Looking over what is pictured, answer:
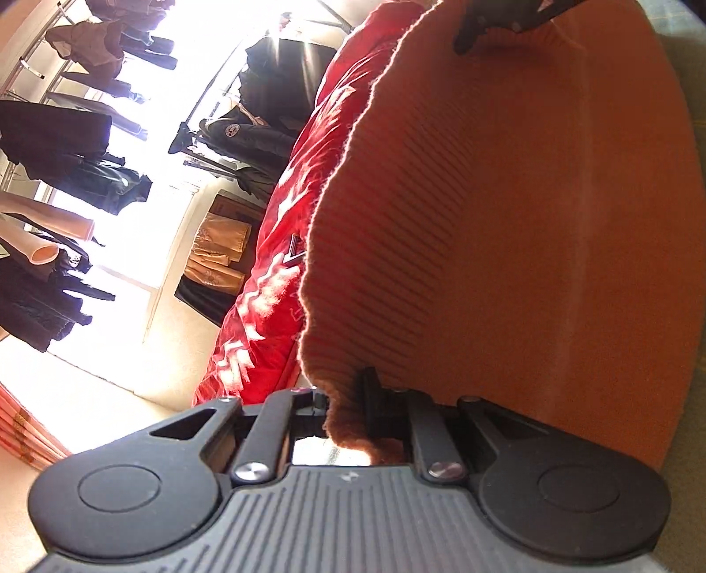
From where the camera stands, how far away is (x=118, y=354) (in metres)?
1.991

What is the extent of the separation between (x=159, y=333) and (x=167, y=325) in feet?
0.277

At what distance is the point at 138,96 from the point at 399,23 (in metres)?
1.737

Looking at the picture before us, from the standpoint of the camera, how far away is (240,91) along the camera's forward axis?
177.1 cm

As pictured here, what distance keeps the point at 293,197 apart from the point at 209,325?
1.745 m

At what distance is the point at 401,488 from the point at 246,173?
1.887m

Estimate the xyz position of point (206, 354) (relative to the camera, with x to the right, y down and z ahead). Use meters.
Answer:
(-1.021, 0.407, 2.176)

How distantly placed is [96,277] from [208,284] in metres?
1.113

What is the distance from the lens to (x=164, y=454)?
2.39 inches

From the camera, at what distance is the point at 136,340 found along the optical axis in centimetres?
203.2

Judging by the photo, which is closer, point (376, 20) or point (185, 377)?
point (376, 20)

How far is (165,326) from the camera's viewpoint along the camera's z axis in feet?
6.817

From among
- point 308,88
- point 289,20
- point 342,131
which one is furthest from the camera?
point 289,20

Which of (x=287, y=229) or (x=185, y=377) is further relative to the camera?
(x=185, y=377)

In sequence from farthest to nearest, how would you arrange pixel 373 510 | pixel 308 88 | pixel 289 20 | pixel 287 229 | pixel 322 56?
pixel 289 20, pixel 308 88, pixel 322 56, pixel 287 229, pixel 373 510

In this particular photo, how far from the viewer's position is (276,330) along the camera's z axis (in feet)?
2.022

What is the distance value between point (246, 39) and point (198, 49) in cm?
85.8

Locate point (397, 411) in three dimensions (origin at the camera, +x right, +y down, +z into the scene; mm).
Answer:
(15, 35, 97)

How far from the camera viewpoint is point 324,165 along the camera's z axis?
1.999ft

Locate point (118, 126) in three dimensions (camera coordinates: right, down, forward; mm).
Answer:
(-1409, -1041, 1429)

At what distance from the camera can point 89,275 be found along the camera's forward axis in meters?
1.802

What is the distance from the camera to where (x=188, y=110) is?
1.924m
